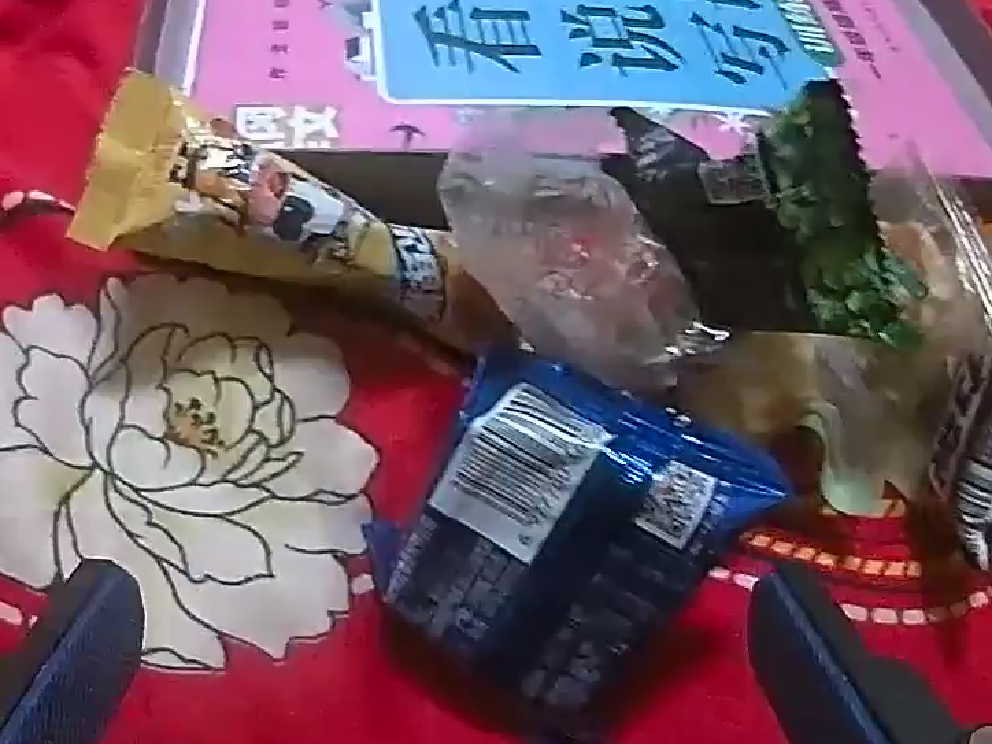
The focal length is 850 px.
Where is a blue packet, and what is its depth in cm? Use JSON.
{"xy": [573, 518], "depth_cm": 14.7}
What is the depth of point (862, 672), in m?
0.08
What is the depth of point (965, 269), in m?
0.17
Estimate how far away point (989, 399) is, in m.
0.16
